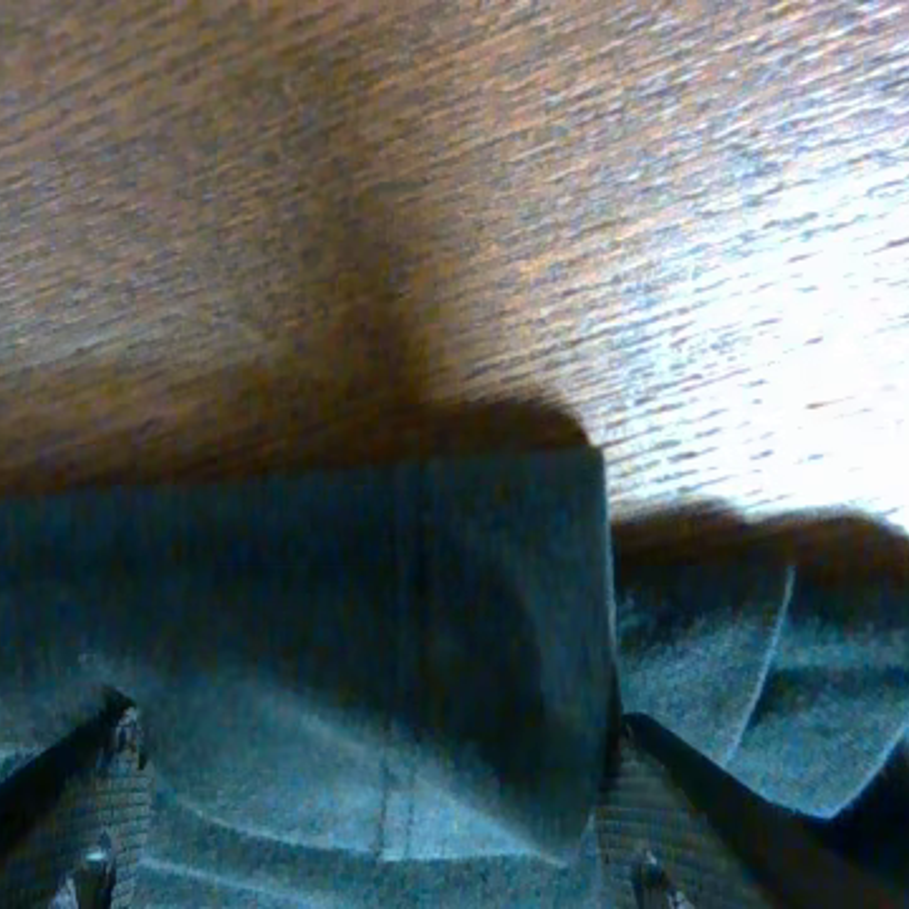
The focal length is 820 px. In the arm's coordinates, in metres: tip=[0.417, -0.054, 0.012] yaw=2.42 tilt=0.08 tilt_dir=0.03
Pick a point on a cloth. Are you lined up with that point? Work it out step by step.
Cloth: at (347, 622)
Going straight down, the gripper lands at: (369, 752)
Error right in the picture: about -0.003 m
Error up in the picture: about 0.016 m
Picture right, in the arm's axes = (cos(yaw), sin(yaw)) = (cos(2.42), sin(2.42)) = (-0.751, 0.661)
Picture up, in the arm's axes = (-sin(yaw), cos(yaw)) = (-0.661, -0.751)
Move = error right * picture right + error up * picture up = -0.003 * (-0.751, 0.661) + 0.016 * (-0.661, -0.751) = (-0.008, -0.014) m
Goal = tip + move = (0.417, -0.054) + (-0.008, -0.014) = (0.409, -0.068) m
Distance to move = sqrt((-0.008)^2 + (-0.014)^2) = 0.016 m
Lined up (within 0.02 m)? 0.016 < 0.02, so yes
